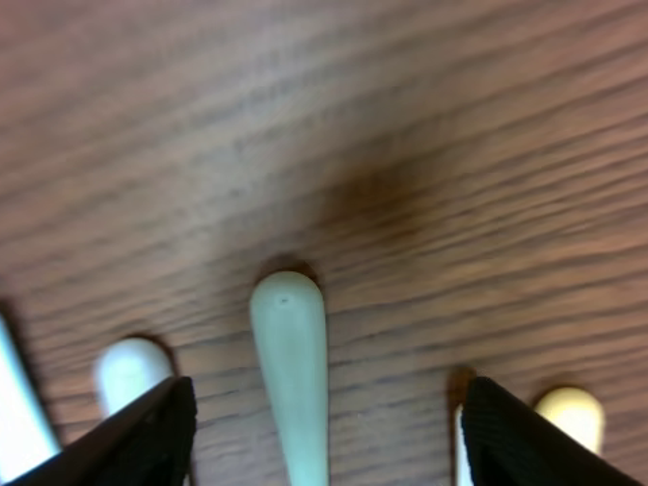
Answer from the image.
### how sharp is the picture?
it's fairly soft and blurry, especially toward the edges.

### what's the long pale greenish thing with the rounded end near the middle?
it looks like a handle of some utensil, though the rest of it is out of view.

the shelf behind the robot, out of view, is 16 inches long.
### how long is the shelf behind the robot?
16 inches

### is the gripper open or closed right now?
it's open, with a gap between the two dark fingers.

### How far is the spot at (307, 362) to the spot at (324, 238)? Report lengths in cm. Reply in plain English.
Roughly 4.0 centimeters in a straight line.

### How far apart are the spot at (289, 365) and the spot at (440, 235) in real space, point to point? Report lengths in cm. Reply in plain English.
Just about 6.2 centimeters.

### What's the depth to the spot at (289, 365)? Report lengths in cm. Reply in plain English.
Estimated at 13.8 centimeters.

